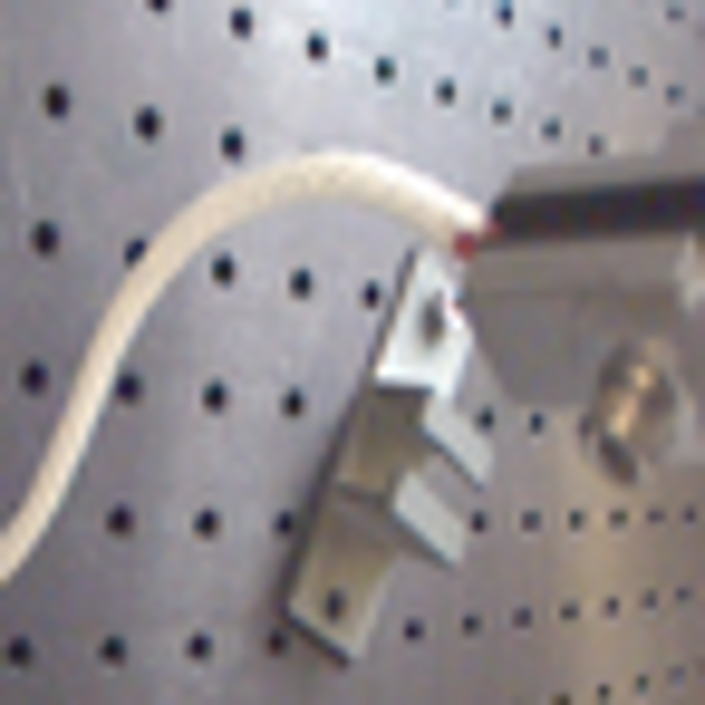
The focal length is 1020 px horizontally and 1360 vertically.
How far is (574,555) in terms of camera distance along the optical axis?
35.0 cm

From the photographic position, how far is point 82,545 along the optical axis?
23.7 centimetres

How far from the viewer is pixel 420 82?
11.73 inches

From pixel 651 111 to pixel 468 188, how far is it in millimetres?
102

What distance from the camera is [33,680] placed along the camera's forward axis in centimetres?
23.0

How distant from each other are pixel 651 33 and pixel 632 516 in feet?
0.45

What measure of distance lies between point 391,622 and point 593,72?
0.531ft

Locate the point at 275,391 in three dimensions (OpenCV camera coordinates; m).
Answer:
(-0.021, 0.008, 0.270)

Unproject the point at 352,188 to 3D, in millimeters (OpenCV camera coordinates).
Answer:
(0, -19, 159)

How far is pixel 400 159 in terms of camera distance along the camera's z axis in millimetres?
295

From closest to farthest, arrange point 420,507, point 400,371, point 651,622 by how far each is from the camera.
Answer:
1. point 420,507
2. point 400,371
3. point 651,622

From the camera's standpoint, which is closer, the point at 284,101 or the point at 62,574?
the point at 62,574

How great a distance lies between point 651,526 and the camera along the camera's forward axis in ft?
1.24

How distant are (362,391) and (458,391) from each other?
0.128 feet

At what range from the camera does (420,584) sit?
0.30 m

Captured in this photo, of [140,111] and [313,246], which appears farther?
[313,246]

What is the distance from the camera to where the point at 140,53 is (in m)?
0.24

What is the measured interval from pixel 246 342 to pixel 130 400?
0.03 m

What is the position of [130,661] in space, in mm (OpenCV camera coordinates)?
(-55, 59, 246)

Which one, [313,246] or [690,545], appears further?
[690,545]

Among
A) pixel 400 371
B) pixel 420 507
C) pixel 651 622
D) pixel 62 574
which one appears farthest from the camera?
pixel 651 622

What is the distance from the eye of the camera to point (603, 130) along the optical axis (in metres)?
0.35

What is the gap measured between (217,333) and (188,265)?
1.5cm
